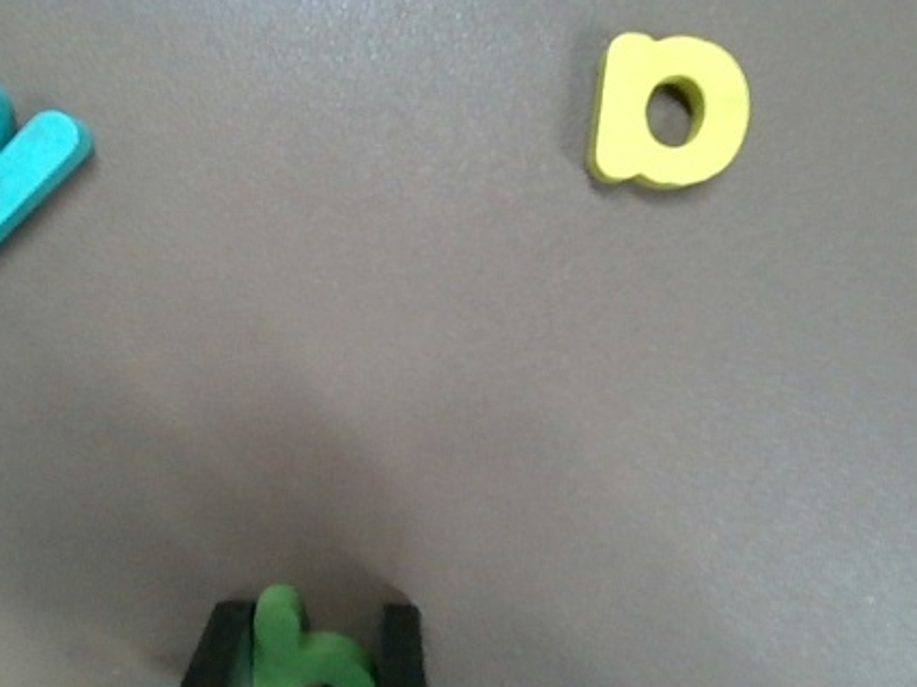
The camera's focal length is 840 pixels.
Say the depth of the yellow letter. 14.0 cm
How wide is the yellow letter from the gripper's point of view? 2.6 cm
